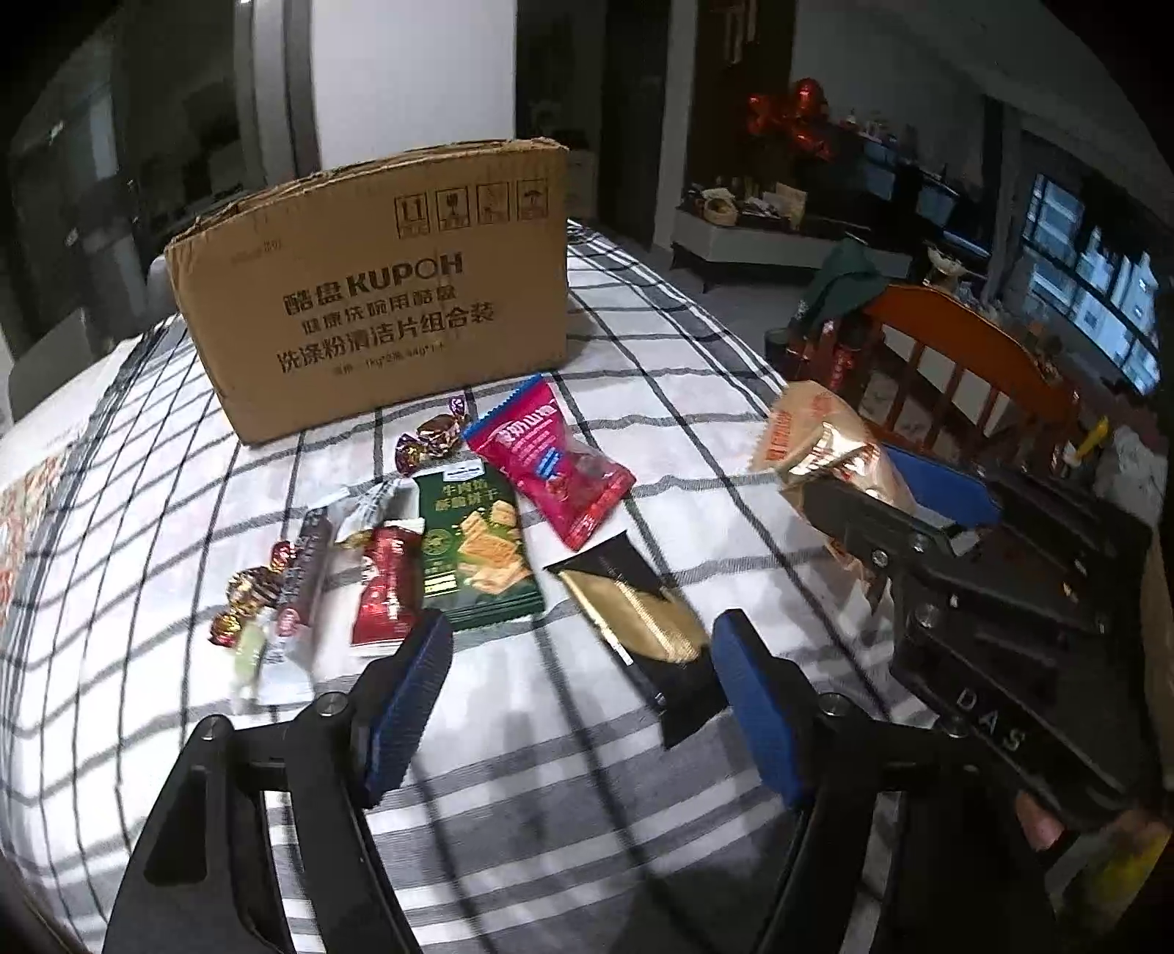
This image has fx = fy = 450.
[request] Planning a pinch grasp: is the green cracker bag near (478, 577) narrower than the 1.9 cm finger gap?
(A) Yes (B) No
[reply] B
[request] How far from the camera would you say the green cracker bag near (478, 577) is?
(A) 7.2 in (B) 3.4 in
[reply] A
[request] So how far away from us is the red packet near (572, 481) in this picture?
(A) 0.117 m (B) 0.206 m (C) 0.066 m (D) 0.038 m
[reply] B
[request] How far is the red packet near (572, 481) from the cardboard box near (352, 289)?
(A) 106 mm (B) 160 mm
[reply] B
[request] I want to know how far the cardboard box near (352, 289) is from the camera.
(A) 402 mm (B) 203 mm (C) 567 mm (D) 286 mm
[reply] B
